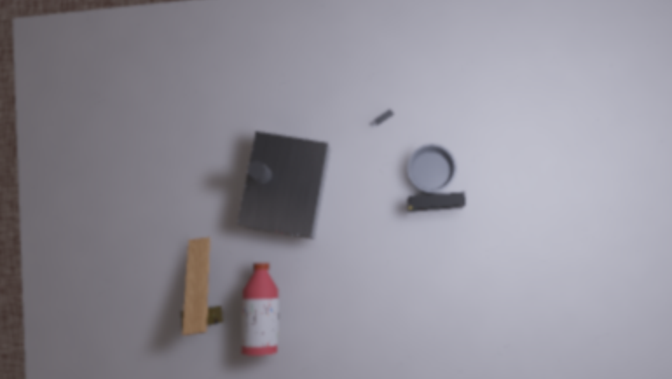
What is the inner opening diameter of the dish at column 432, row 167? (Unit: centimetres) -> 8.6 cm
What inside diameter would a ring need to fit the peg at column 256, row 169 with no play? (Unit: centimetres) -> 3.1 cm
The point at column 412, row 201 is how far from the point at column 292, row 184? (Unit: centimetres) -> 22.8 cm
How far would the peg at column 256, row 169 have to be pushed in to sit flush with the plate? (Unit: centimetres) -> 5.8 cm
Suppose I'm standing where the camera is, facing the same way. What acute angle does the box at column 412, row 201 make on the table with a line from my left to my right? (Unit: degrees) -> 4°
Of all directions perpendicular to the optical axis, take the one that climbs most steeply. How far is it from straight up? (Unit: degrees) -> 80°
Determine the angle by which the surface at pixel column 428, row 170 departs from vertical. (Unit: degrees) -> 90°
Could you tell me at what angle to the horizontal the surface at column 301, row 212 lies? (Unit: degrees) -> 0°
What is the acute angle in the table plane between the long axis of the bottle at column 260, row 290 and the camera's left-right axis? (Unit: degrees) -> 90°
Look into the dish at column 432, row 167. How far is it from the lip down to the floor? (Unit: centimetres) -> 2.7 cm
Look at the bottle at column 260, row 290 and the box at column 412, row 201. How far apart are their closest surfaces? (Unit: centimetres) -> 28.2 cm
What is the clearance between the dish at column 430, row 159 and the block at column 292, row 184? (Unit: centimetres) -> 15.5 cm
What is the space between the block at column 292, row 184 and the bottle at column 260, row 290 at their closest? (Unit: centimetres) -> 5.9 cm
